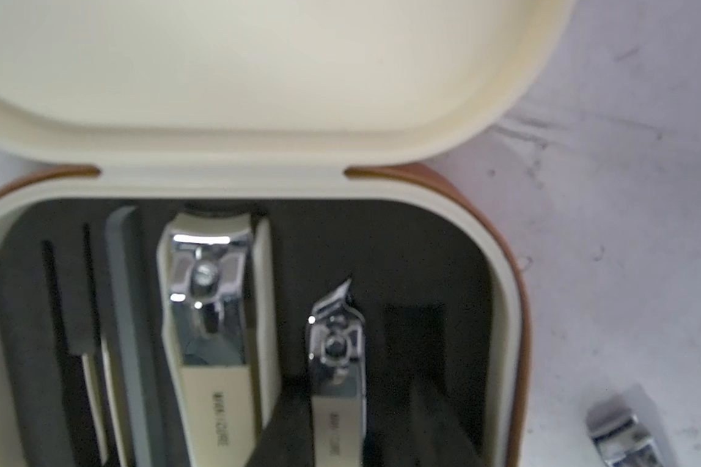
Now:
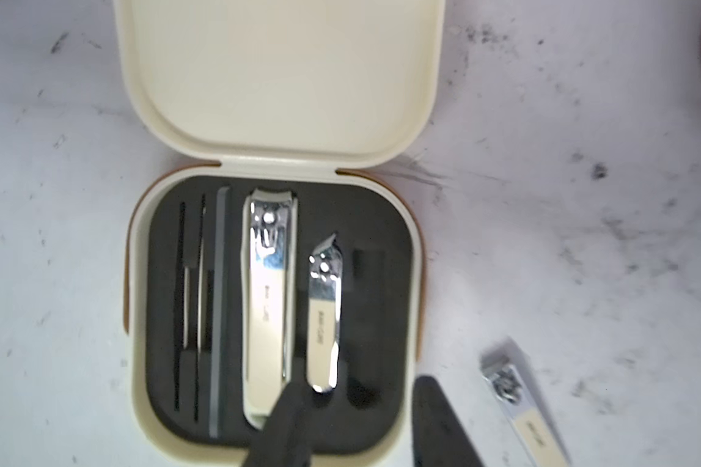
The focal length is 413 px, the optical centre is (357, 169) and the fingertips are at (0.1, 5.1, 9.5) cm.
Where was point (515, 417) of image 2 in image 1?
out of view
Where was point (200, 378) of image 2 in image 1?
out of view
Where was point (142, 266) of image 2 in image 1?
out of view
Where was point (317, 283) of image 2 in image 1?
[322, 371]
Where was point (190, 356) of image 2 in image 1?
out of view
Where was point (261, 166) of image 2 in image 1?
[190, 171]
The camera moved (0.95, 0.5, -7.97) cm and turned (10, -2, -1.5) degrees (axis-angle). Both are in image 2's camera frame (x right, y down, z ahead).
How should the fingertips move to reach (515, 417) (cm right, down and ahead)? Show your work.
Match in image 1: out of view, so can't triangulate
Estimated depth: about 16.5 cm
Right of the camera: about 6.3 cm
Down from the camera: about 9.3 cm
From the fingertips = (right, down, depth) - fingertips = (6.3, 9.3, 16.5) - (0.1, 5.1, 9.5) = (6.2, 4.2, 7.0) cm
If I closed now, would that point be between the fingertips? no
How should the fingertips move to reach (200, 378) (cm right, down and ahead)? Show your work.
Match in image 1: out of view, so can't triangulate
Estimated depth: about 15.8 cm
Right of the camera: about -6.0 cm
Down from the camera: about 7.5 cm
From the fingertips = (right, down, depth) - fingertips = (-6.0, 7.5, 15.8) - (0.1, 5.1, 9.5) = (-6.1, 2.4, 6.3) cm
If I closed now, would that point be between the fingertips? no
